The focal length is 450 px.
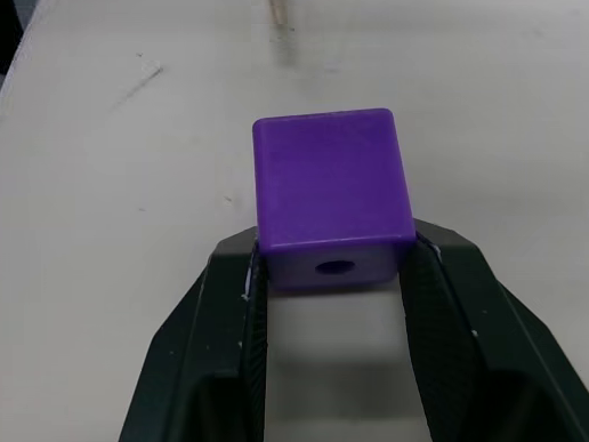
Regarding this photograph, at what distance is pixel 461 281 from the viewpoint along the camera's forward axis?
6.9 centimetres

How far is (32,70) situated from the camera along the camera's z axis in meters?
0.13

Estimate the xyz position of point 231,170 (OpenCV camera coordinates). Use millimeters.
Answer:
(-17, -13, 118)

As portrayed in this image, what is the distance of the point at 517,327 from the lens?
0.06 m

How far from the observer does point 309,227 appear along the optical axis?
0.262ft

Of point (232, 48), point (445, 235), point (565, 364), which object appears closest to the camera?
point (565, 364)

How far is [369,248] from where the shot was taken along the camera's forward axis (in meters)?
0.08

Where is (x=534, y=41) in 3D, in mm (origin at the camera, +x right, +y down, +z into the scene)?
(78, -59, 143)

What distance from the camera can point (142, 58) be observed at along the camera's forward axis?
0.448 ft

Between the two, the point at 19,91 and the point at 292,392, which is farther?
the point at 19,91

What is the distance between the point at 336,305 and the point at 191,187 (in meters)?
0.05

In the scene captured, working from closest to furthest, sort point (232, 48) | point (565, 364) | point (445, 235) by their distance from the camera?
point (565, 364), point (445, 235), point (232, 48)

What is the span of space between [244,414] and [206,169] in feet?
0.23

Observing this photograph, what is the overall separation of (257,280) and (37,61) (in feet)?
0.37

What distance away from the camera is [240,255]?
0.260ft

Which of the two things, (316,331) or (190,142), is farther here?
(190,142)

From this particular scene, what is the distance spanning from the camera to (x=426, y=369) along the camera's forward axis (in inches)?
3.14

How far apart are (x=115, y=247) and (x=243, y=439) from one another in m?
0.06

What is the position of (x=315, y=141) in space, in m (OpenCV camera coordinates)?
(0.004, -0.016, 0.087)

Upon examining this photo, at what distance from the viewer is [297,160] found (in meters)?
0.09

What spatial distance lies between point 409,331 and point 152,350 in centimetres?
5.0

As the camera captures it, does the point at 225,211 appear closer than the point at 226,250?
No

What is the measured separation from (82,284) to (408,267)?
0.241 feet
